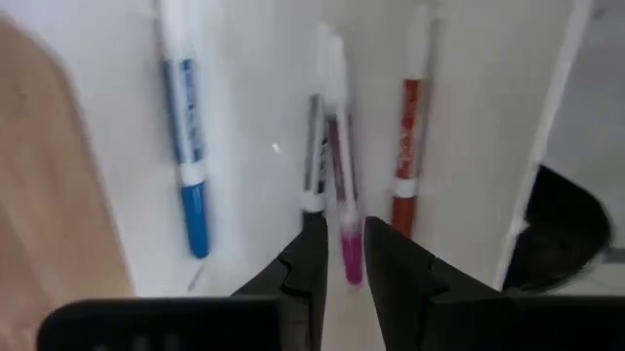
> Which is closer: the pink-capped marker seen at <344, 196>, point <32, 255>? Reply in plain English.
The pink-capped marker seen at <344, 196> sits closer.
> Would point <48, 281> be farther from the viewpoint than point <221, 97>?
yep
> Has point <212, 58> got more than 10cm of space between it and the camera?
yep
